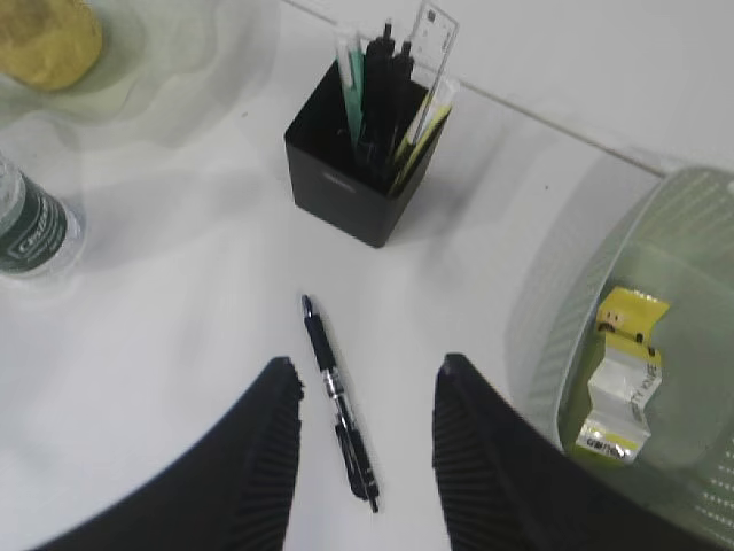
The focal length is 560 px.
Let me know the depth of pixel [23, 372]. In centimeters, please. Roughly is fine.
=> 37
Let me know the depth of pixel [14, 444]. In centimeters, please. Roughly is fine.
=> 36
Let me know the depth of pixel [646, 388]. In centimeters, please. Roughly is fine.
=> 36
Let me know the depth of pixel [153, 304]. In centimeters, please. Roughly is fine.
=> 39
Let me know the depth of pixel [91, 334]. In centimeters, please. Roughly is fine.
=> 38
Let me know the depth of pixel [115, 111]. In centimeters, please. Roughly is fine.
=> 42
